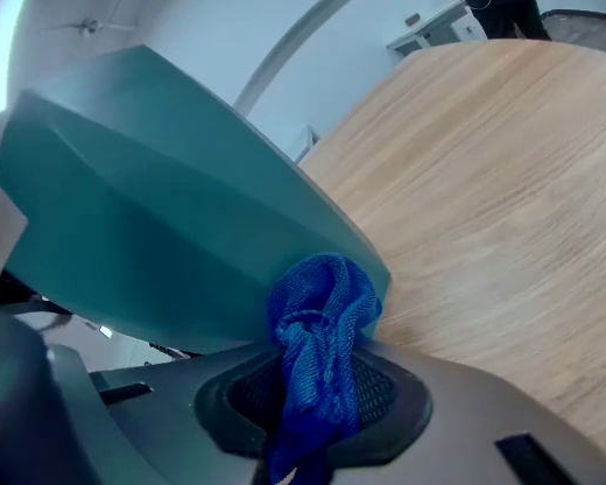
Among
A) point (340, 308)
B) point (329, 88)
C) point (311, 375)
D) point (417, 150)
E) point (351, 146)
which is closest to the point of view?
point (311, 375)

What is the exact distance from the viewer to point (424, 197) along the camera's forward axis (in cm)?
16.9

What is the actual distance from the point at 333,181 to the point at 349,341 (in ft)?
1.229

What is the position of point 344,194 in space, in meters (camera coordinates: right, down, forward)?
(0.077, -0.092, 0.323)

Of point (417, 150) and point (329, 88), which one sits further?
point (329, 88)

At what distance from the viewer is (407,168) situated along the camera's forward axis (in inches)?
8.34

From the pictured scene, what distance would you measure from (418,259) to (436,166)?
0.125 meters

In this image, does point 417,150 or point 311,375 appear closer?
point 311,375

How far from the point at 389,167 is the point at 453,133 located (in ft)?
0.345

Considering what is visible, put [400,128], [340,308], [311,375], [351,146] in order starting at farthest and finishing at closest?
[351,146] > [400,128] > [340,308] > [311,375]

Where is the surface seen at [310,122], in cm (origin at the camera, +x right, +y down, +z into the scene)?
(6.8, -132.7, 176.4)

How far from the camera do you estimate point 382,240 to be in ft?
0.626

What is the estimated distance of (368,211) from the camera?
0.777ft

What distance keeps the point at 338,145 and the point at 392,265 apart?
18.96 inches

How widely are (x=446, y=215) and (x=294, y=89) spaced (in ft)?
6.910

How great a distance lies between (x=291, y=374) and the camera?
7.0cm

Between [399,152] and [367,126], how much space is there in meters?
0.224

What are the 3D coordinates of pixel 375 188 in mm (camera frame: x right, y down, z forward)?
(109, -83, 248)

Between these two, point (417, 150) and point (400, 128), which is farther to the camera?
point (400, 128)

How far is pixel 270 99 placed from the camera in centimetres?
160.7

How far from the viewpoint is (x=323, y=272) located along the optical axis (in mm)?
100

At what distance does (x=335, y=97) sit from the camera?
5.113 feet

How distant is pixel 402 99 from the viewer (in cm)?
32.1
